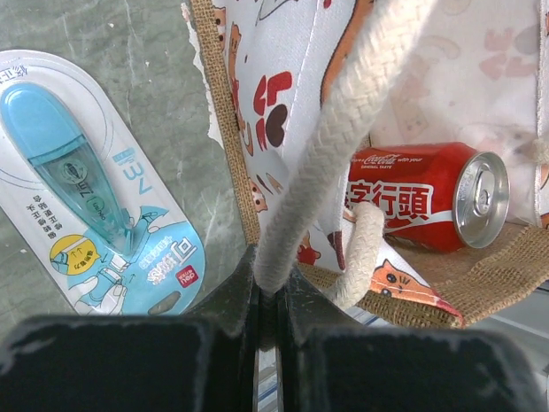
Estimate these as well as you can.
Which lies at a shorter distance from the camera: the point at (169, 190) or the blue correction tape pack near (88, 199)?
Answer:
the blue correction tape pack near (88, 199)
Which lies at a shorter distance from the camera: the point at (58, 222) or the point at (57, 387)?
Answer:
the point at (57, 387)
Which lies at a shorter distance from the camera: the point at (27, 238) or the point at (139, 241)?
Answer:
the point at (27, 238)
